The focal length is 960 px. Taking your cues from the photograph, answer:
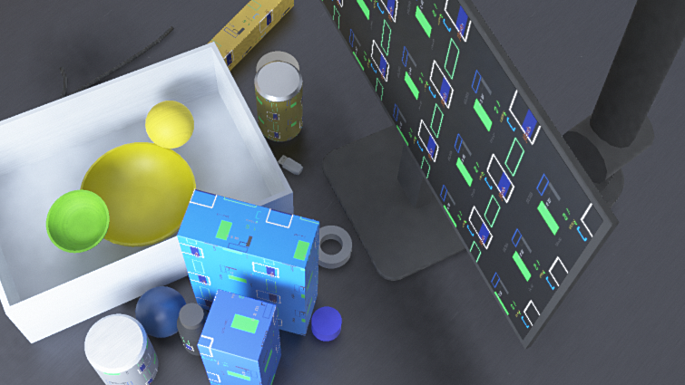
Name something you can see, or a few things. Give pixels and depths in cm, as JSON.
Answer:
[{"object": "bowl", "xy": [141, 192], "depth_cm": 137.3}, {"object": "box", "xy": [240, 346], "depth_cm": 107.9}, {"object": "ball", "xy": [170, 124], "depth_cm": 131.2}]

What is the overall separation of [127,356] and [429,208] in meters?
0.469

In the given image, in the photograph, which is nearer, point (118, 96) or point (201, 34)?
point (118, 96)

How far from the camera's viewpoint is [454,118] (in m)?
1.060

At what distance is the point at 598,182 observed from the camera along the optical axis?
50.30 inches

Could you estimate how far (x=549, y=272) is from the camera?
0.985 metres

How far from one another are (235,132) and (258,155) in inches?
3.57

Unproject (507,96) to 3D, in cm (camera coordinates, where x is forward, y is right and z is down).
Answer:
(90.9, 15.7, -9.1)

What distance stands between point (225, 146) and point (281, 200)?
0.638 feet

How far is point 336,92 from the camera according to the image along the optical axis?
1.464 metres

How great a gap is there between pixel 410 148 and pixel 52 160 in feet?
1.727

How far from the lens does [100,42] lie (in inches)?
58.65

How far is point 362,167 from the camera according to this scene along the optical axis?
4.590ft

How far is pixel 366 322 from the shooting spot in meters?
1.307

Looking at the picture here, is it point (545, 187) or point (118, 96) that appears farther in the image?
point (118, 96)

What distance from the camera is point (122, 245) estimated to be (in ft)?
4.243

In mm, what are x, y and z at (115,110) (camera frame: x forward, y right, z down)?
(1375, -322, -116)
